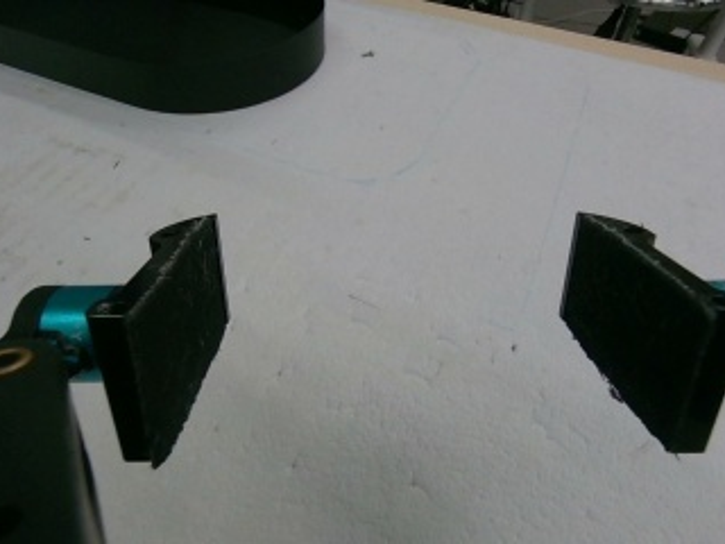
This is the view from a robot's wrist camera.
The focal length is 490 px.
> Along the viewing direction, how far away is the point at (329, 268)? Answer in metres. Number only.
0.207
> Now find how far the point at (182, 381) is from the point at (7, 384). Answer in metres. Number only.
0.030
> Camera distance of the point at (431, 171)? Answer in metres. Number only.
0.251
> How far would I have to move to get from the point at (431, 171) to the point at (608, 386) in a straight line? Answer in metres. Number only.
0.130
